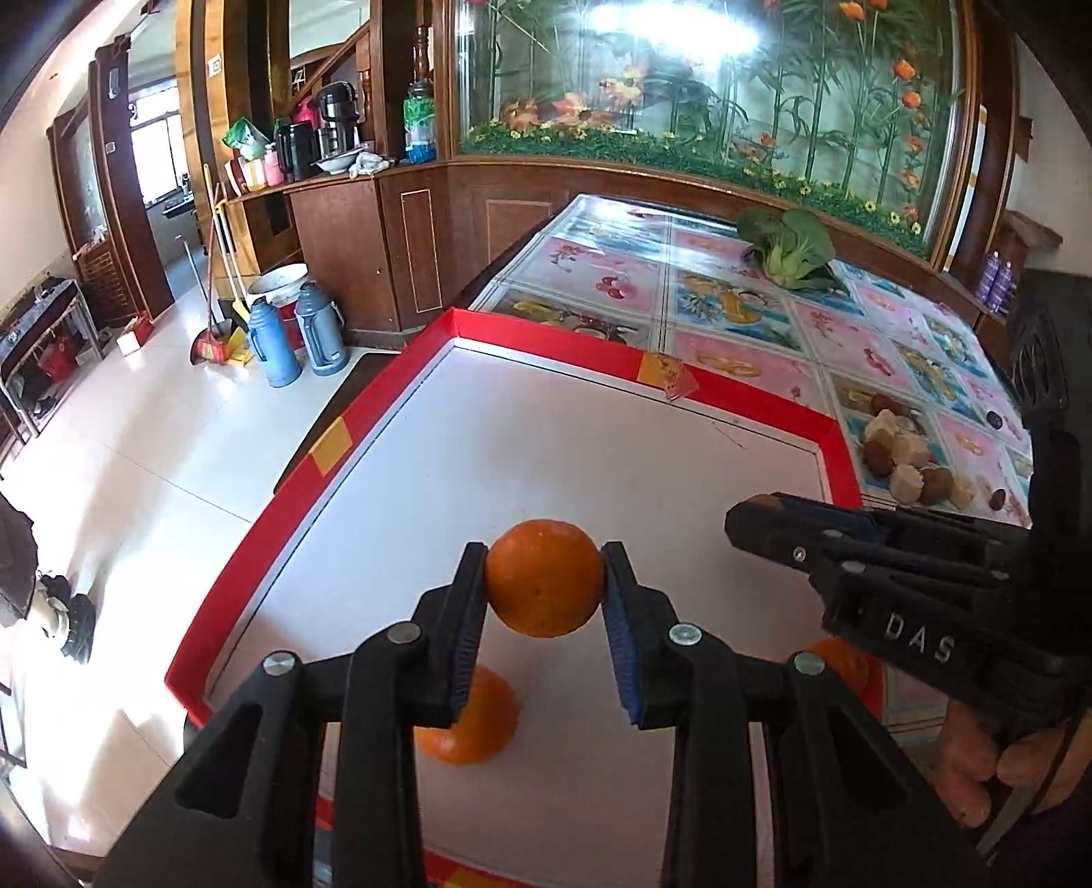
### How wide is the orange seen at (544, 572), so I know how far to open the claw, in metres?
For the orange seen at (544, 572), the width is 0.029 metres.

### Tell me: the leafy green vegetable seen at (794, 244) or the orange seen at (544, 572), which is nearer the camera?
Between the leafy green vegetable seen at (794, 244) and the orange seen at (544, 572), the one closer to the camera is the orange.

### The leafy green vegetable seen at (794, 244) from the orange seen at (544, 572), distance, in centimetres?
A string stretched from the leafy green vegetable seen at (794, 244) to the orange seen at (544, 572) would measure 47.1 centimetres.

